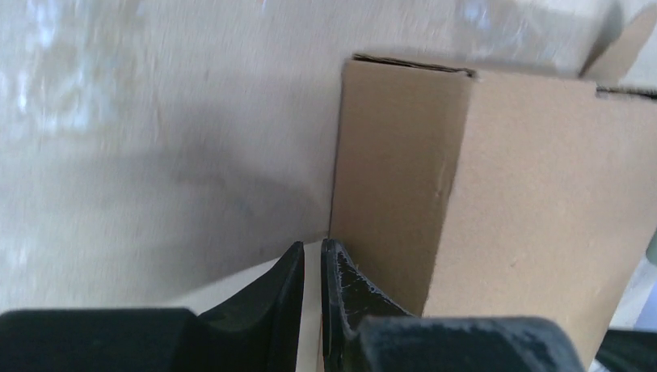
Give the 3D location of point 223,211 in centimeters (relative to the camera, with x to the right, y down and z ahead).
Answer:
(-3.9, 1.0, 13.1)

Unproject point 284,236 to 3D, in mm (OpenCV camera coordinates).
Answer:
(-19, 22, 149)

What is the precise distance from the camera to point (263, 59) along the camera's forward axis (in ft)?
0.39

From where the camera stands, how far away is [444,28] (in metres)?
0.15

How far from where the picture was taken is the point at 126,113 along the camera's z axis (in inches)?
4.12

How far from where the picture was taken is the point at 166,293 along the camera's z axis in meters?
0.13

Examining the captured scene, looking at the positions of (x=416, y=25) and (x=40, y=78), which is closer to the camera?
(x=40, y=78)

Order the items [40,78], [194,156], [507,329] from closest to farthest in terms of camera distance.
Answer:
1. [507,329]
2. [40,78]
3. [194,156]

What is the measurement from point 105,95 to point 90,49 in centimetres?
1.2

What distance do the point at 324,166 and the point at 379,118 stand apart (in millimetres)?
34

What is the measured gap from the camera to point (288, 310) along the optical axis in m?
0.09

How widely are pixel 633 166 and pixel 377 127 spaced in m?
0.13

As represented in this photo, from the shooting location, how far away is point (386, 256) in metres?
0.13

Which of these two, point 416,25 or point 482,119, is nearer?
point 482,119

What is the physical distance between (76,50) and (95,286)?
75 millimetres

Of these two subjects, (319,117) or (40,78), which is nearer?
(40,78)

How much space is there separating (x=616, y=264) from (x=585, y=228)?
0.202ft

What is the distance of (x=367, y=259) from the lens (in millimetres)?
141

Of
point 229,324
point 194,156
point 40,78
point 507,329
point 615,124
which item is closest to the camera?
point 507,329

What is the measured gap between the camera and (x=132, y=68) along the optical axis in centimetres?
10.2

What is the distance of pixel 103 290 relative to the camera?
0.390 ft

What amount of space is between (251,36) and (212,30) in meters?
0.01

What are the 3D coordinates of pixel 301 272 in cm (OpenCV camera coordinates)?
(-0.9, 2.9, 11.7)
